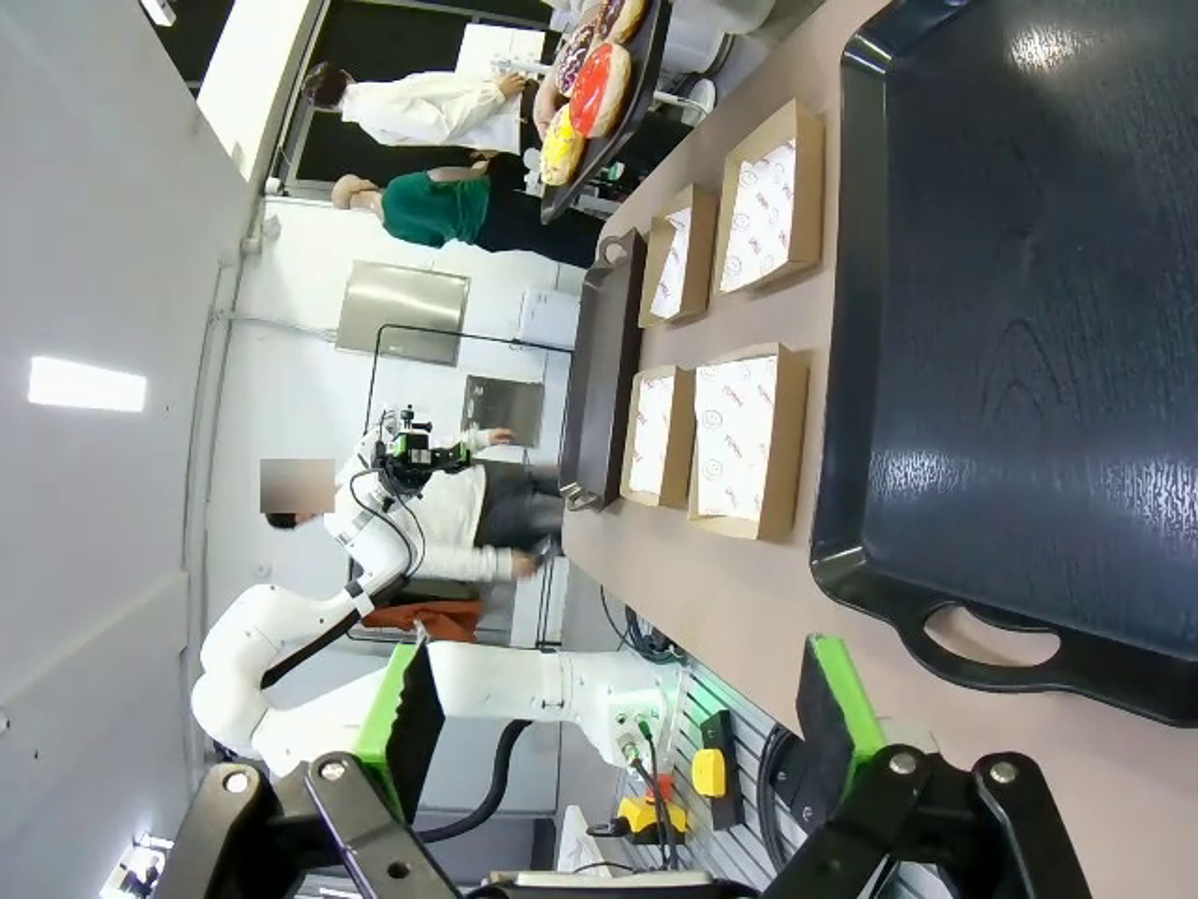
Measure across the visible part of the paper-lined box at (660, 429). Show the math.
Actual size ≈ 14.8 cm
Opposite edges: (652, 505), (667, 365)
Apparent size = √((667 − 652)² + (505 − 365)²) = 141 px
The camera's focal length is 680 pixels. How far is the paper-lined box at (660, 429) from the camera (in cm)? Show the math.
Distance = focal length × actual size / apparent size = 680 × 14.8 / 141 = 71.4 cm
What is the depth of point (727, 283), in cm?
58.5
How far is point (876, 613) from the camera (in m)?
0.332
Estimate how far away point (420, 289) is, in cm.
404.9
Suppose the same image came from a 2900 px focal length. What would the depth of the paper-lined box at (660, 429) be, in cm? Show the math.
Distance = focal length × actual size / apparent size = 2900 × 14.8 / 141 = 304.4 cm
